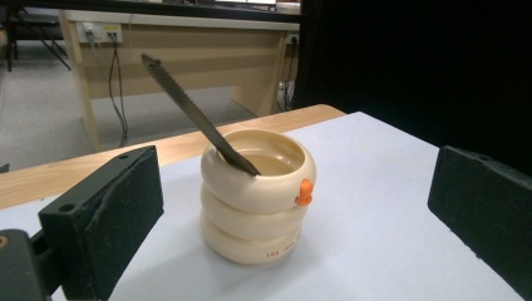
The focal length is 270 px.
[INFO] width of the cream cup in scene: 97 mm.
